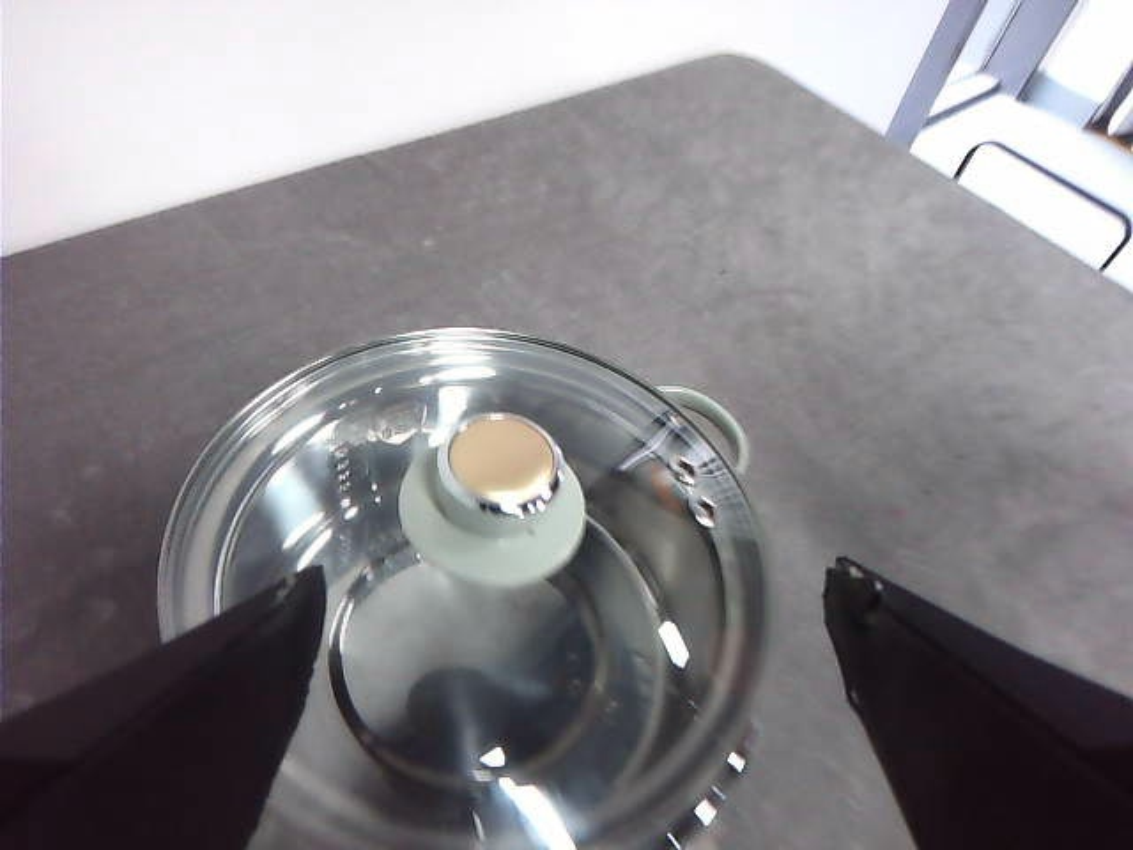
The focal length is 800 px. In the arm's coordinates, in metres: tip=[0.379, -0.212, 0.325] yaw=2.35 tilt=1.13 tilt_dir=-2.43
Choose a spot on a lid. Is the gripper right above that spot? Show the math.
Lid: pixel (528, 535)
Spot straight below the gripper: below the picture
Gap right in the picture ≈ 0.000 m
Gap up in the picture ≈ 0.107 m
Picture right, in the arm's axes = (cos(yaw), sin(yaw)) = (cos(2.35), sin(2.35)) = (-0.703, 0.711)
Picture up, in the arm's axes = (-sin(yaw), cos(yaw)) = (-0.711, -0.703)
Move = gap right × picture right + gap up × picture up = 0.000 × (-0.703, 0.711) + 0.107 × (-0.711, -0.703) = (-0.076, -0.075) m
Target = tip + move = (0.379, -0.212) + (-0.076, -0.075) = (0.303, -0.287) m
Distance to move = √((-0.076)² + (-0.075)²) = 0.107 m
Lined up (within 0.02 m)? 0.107 ≥ 0.02, so no
